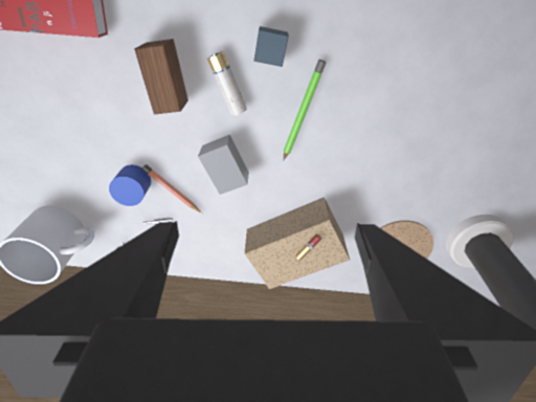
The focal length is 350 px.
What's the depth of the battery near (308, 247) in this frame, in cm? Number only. 47.0
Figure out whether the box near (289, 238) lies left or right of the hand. right
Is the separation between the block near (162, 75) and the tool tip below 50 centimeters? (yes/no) yes
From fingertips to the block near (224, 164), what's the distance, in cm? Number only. 31.7
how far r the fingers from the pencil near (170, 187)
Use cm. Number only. 38.2
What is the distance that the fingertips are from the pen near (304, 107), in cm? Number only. 32.1
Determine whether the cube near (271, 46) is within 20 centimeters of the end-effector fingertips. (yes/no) no
